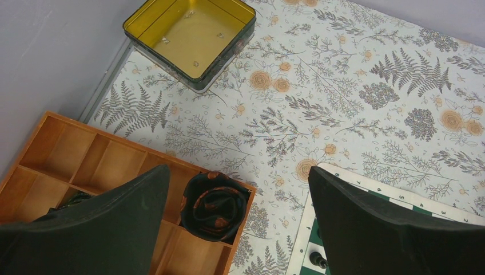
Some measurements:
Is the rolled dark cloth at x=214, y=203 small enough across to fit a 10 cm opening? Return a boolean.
True

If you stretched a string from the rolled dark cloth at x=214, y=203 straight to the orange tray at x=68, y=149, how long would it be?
Just about 266 mm.

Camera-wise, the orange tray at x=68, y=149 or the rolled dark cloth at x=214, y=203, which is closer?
Closer: the rolled dark cloth

